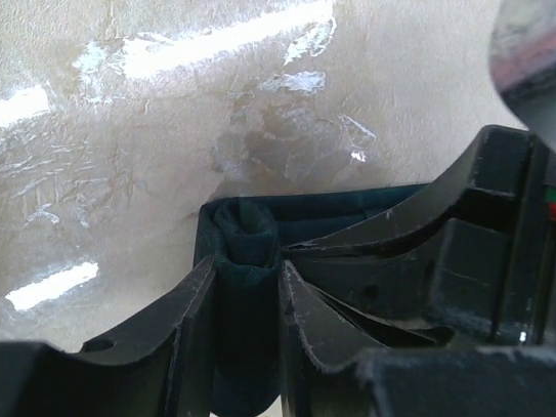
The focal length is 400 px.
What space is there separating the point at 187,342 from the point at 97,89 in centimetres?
12.8

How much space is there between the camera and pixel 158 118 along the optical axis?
177 mm

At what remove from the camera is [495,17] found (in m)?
0.218

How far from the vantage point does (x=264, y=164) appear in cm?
19.8

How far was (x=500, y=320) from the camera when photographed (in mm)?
76

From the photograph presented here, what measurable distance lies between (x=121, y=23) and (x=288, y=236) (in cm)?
11.8

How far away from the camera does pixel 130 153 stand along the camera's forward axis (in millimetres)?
177

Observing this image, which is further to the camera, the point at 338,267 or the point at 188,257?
the point at 188,257

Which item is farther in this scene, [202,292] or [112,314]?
[112,314]

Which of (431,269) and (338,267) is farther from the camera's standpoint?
(338,267)

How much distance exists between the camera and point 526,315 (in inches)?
2.95

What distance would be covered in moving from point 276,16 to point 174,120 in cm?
6.7

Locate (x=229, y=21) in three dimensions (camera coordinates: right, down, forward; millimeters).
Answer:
(-22, -84, 176)

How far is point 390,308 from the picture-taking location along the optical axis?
10.6 centimetres

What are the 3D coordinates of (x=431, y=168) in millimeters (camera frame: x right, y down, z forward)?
(88, -23, 230)

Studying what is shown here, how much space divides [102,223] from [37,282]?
0.128 ft

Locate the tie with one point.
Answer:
(244, 230)

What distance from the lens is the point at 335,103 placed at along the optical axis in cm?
20.2
